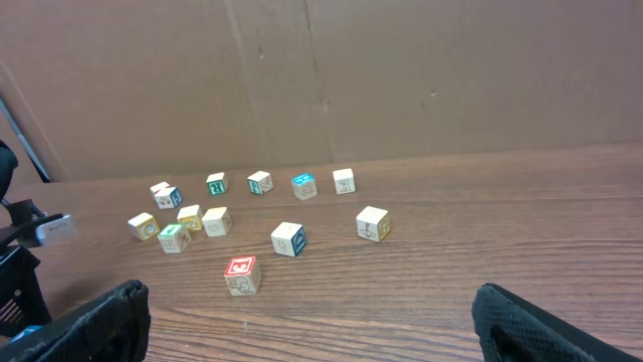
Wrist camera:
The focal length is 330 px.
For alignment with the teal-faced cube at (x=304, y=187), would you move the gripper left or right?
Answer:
Left.
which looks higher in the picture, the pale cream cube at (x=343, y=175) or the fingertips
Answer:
The pale cream cube at (x=343, y=175).
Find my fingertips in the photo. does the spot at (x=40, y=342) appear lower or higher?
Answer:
Lower.
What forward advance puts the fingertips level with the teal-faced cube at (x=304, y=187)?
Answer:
About 40.3 centimeters.
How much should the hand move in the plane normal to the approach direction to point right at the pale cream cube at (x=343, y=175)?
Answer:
3.6 centimeters right, then 13.7 centimeters down.
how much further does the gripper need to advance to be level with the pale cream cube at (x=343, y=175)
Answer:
About 40.3 centimeters.
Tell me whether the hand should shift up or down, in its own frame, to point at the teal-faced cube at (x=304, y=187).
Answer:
Down.
